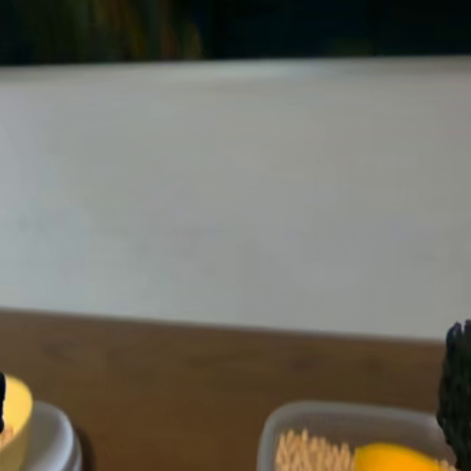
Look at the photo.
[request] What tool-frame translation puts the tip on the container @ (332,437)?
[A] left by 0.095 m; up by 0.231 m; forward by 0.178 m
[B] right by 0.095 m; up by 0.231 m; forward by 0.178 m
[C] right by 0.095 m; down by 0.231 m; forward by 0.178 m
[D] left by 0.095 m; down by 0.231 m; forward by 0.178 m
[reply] C
